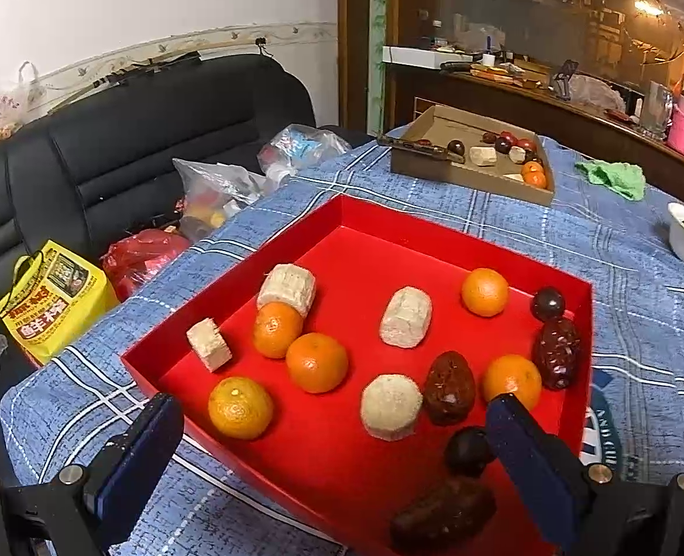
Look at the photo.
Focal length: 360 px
Report the depth value at the spot at 291,214. Measure in centimetres. Tell me briefly.
Answer:
34.6 centimetres or so.
How far into the scene is the spot at 563,308, counting from the camera? Measure in centimetres. Tell me briefly.
Answer:
Somewhere near 23.5 centimetres.
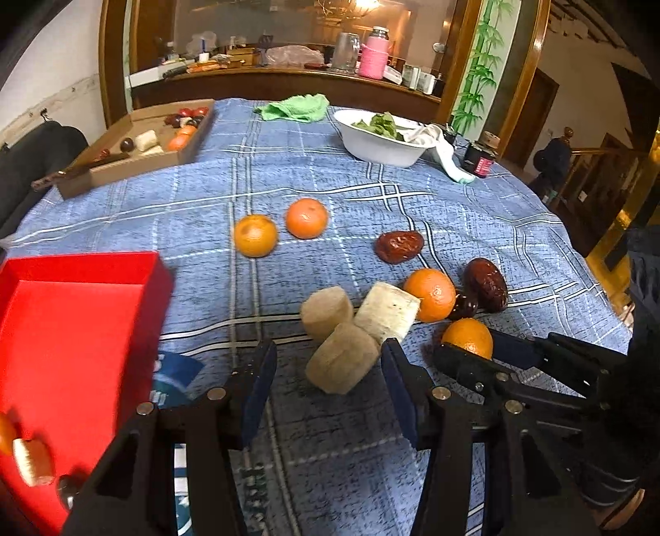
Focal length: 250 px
Report the depth value at the spot at 303,337. Measure in centimetres. Tell me briefly.
Answer:
14.9 centimetres or so.
How far into the scene is the spot at 492,217, counting from the camera? Measure in centimetres. Tell me briefly.
Answer:
Somewhere near 24.7 centimetres.
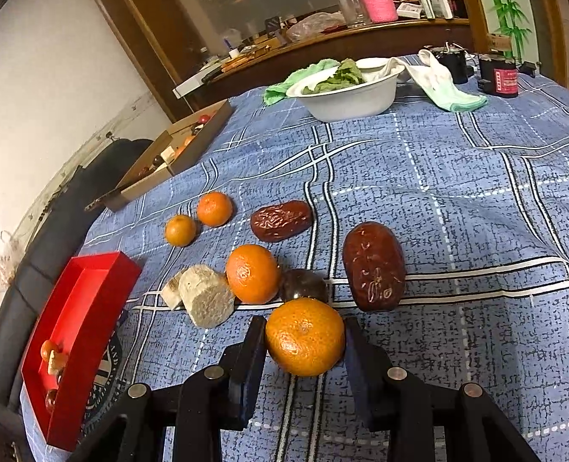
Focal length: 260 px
Report the depth value at the spot at 94,213. Measure in centimetres. Tell me briefly.
Answer:
101.5 centimetres or so.
How far into the scene is the spot at 187,319, counting from the camera? Measure in centimetres. Tell me briefly.
Answer:
Somewhere near 17.7 centimetres.
